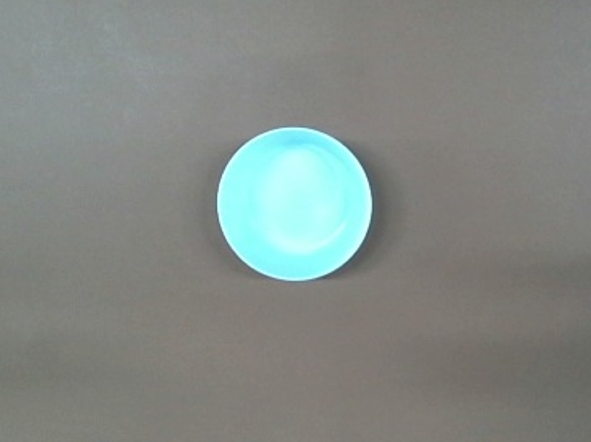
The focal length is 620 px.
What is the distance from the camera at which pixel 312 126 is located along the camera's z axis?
512 mm

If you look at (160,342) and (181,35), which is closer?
(181,35)

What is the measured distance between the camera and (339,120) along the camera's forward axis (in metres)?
0.509

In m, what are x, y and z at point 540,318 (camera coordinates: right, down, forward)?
(0.209, 0.083, 0.511)

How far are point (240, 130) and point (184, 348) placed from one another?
0.645 ft

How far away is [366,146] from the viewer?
0.510 meters

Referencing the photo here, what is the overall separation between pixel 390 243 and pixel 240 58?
0.644ft

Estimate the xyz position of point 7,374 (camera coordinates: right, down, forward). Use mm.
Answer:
(-258, 138, 567)

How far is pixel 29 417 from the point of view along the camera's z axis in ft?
1.873

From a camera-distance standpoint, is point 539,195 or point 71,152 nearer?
point 539,195

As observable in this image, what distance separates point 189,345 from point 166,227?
10.6 centimetres

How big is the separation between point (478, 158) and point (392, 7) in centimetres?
14.0

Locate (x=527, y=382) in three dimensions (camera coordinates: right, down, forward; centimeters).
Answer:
(20.1, 14.0, 51.9)

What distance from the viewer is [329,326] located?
532 mm

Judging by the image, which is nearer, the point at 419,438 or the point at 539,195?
the point at 539,195

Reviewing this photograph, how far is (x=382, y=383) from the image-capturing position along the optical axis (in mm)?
533

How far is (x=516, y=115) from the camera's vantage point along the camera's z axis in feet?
1.619

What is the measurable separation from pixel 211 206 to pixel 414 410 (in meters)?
0.250

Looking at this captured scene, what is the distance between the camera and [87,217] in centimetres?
54.1

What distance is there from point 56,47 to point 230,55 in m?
0.145

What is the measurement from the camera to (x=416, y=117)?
502mm
